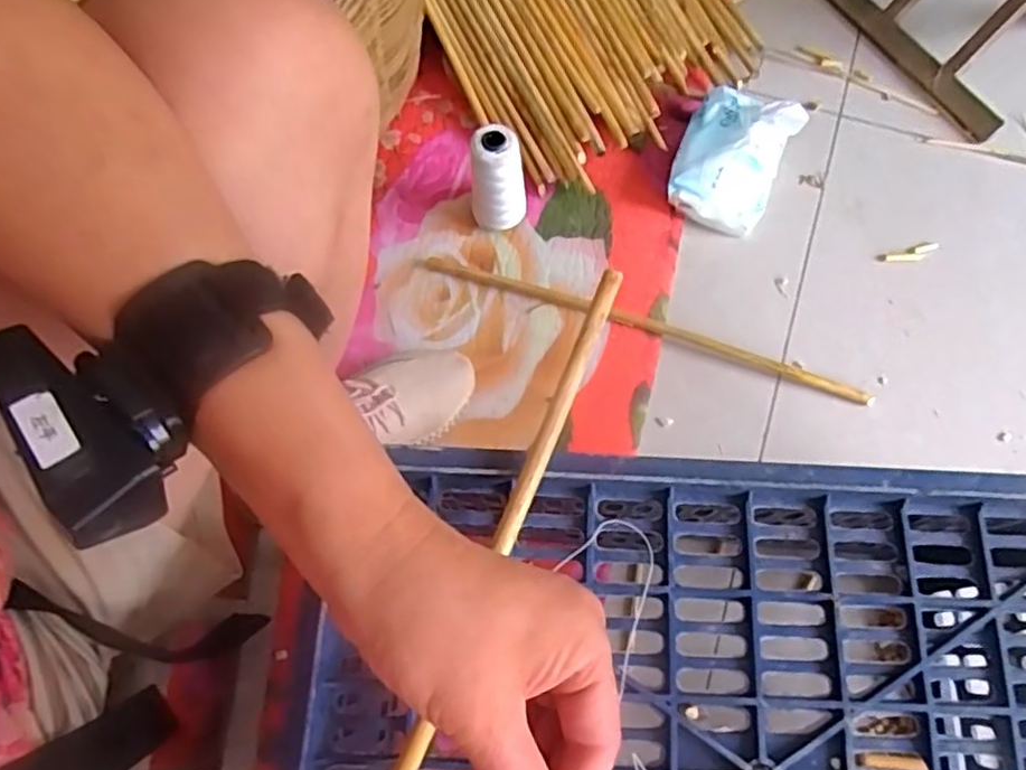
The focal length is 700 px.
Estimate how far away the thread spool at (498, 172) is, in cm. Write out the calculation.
Edge pixels: (497, 124), (500, 233)
Physical span ≈ 10.8 cm
Apparent span = √((500 - 497)² + (233 - 124)²) = 109 px
Depth = focal length · physical span / apparent span = 700 · 10.8 / 109 = 69.4 cm
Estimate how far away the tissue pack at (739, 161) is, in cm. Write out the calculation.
Edge pixels: (759, 96), (697, 225)
Physical span ≈ 15.2 cm
Apparent span = √((759 - 697)² + (225 - 96)²) = 143 px
Depth = focal length · physical span / apparent span = 700 · 15.2 / 143 = 74.4 cm
